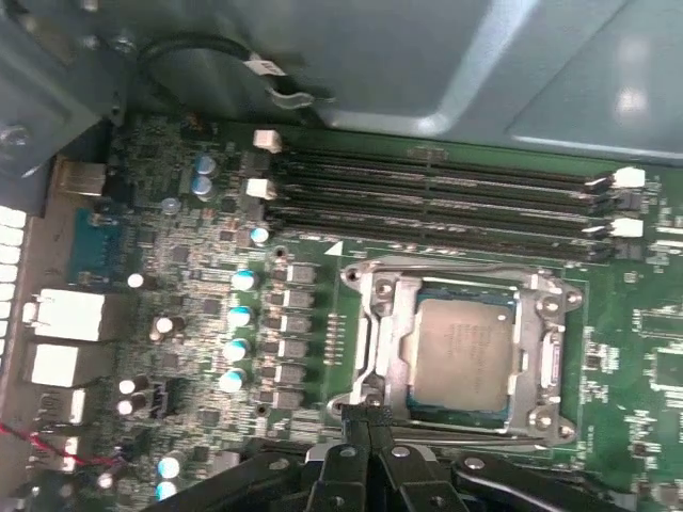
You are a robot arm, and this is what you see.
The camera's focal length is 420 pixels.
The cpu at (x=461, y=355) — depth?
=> about 17.3 centimetres
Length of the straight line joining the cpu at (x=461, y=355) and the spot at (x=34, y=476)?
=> about 17.5 centimetres
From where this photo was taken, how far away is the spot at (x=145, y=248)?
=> about 18.5 centimetres
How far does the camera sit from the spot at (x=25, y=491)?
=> about 15.5 centimetres
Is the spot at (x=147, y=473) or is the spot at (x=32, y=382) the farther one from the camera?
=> the spot at (x=147, y=473)
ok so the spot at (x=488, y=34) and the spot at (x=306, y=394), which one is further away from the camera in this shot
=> the spot at (x=306, y=394)
